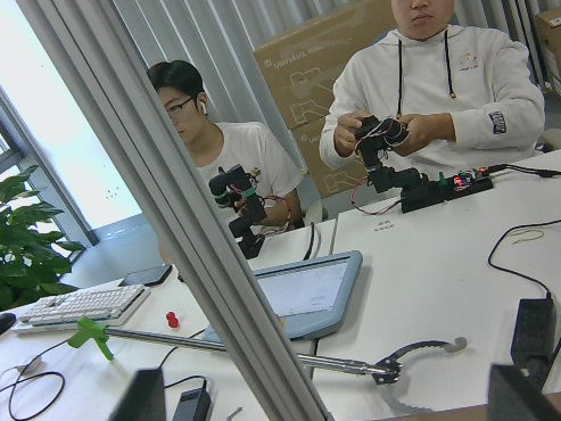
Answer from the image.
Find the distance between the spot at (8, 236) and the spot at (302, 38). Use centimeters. 187.6 cm
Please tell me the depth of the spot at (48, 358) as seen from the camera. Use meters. 1.285 m
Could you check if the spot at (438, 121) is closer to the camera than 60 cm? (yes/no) no
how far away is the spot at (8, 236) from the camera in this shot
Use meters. 2.823 m
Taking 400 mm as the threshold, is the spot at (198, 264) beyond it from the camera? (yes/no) yes
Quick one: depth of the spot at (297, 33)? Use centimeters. 275.6 cm
